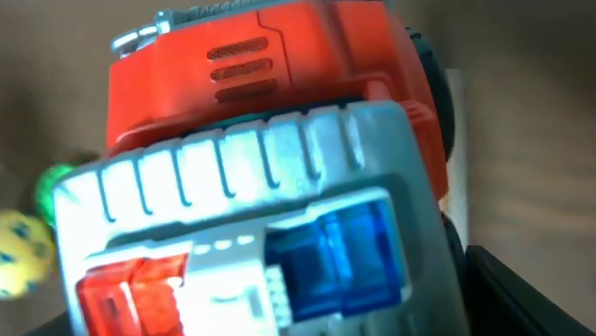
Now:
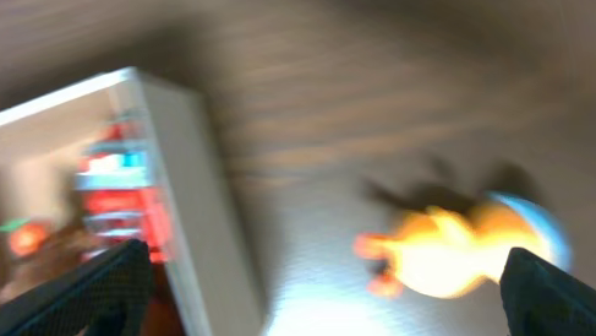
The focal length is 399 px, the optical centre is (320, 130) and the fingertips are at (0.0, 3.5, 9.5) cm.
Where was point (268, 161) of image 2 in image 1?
[503, 206]
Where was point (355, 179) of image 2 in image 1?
out of view
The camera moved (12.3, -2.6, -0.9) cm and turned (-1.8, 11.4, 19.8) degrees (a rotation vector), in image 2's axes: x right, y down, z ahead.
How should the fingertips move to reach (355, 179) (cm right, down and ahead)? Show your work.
In image 1: out of view, so can't triangulate
Estimated depth ~ 29.3 cm
Right of the camera = (x - centre x) * depth / focal length = (355 - 320) * 29.3 / 399 = 2.6 cm
Down from the camera = (y - centre y) * depth / focal length = (179 - 130) * 29.3 / 399 = 3.6 cm
From the fingertips = (right, down, depth) - fingertips = (2.6, 3.6, 29.3) - (0.0, 3.5, 9.5) = (2.6, 0.1, 19.8) cm
Would closing now pinch that exact spot? no
